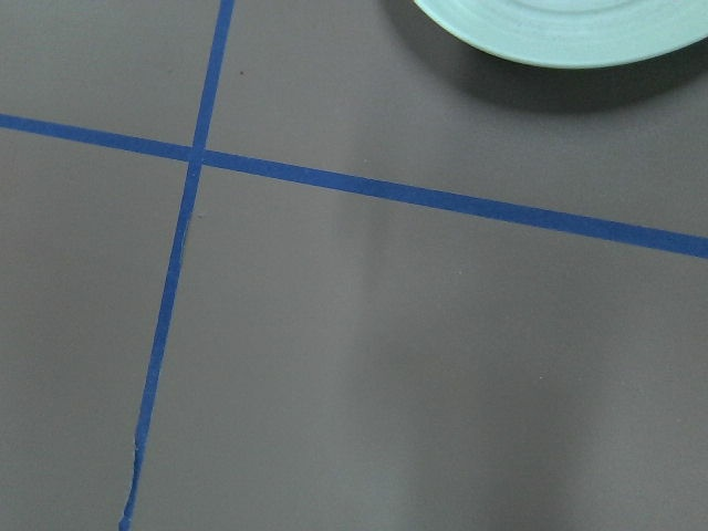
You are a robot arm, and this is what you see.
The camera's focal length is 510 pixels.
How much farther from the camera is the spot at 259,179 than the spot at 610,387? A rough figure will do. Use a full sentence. Depth-wise, the spot at 259,179 exceeds the spot at 610,387 by 54mm.
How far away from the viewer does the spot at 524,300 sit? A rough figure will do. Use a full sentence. The spot at 524,300 has a depth from the camera of 285mm.
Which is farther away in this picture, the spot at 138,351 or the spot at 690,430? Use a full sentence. Of the spot at 138,351 and the spot at 690,430, the one with the larger depth is the spot at 138,351.
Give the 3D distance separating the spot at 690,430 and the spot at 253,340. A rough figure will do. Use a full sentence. The estimated distance from the spot at 253,340 to the spot at 690,430 is 251mm.
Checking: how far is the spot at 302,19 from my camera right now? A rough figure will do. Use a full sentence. The spot at 302,19 sits 319mm from the camera.
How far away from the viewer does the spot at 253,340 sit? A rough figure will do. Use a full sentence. The camera sees the spot at 253,340 at a depth of 329mm.
